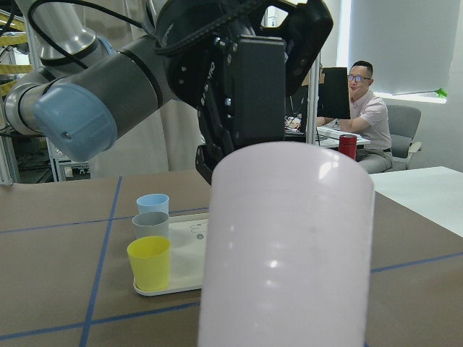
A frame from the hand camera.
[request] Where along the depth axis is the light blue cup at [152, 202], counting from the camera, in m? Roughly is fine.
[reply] 0.83 metres, roughly.
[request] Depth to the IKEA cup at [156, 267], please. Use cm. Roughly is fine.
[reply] Approximately 58 centimetres.
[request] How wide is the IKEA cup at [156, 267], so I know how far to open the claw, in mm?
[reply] Just about 69 millimetres.
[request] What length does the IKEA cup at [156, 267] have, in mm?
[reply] Roughly 97 millimetres at its longest.
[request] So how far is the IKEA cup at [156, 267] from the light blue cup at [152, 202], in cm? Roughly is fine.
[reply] ~27 centimetres
